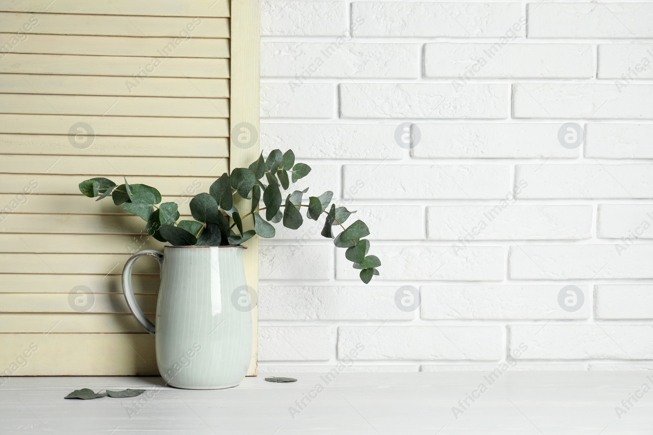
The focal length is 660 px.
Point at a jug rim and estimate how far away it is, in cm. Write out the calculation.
Location: (206, 246)
Edges: (163, 246), (246, 246)
Apparent size = 246 − 163 = 83 px
Actual size ≈ 10.8 cm
Depth = focal length × actual size / apparent size = 660 × 10.8 / 83 = 85.9 cm
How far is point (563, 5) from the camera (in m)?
0.981
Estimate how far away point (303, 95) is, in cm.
97.2
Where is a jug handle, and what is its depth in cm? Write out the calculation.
Location: (130, 290)
Edges: (140, 250), (140, 325)
Apparent size = 325 − 250 = 75 px
Actual size ≈ 9.9 cm
Depth = focal length × actual size / apparent size = 660 × 9.9 / 75 = 87.1 cm
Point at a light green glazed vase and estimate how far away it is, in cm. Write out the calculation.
Location: (199, 315)
Edges: (186, 247), (212, 388)
Apparent size = √((212 − 186)² + (388 − 247)²) = 143 px
Actual size ≈ 18.1 cm
Depth = focal length × actual size / apparent size = 660 × 18.1 / 143 = 83.5 cm
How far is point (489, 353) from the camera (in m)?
0.973
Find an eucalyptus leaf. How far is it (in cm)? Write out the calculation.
Location: (85, 394)
Edges: (63, 398), (106, 394)
Apparent size = √((106 − 63)² + (398 − 394)²) = 43 px
Actual size ≈ 5.2 cm
Depth = focal length × actual size / apparent size = 660 × 5.2 / 43 = 79.8 cm
